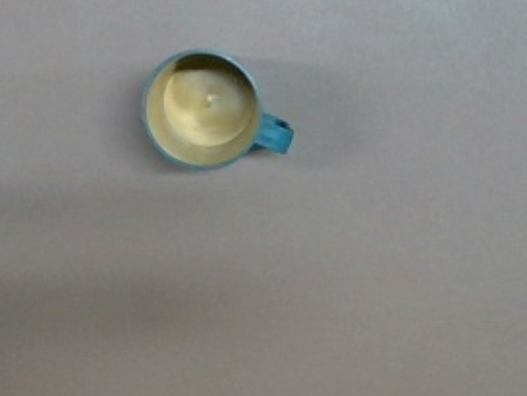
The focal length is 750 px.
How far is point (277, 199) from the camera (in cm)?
61.4
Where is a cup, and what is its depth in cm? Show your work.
Location: (203, 113)
Edge pixels: (200, 51), (225, 164)
Apparent size = sqrt((225 - 200)^2 + (164 - 51)^2) = 116 px
Physical size ≈ 9.0 cm
Depth = focal length * physical size / apparent size = 750 * 9.0 / 116 = 58.2 cm
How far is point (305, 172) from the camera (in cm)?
61.0
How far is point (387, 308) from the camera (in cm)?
62.7
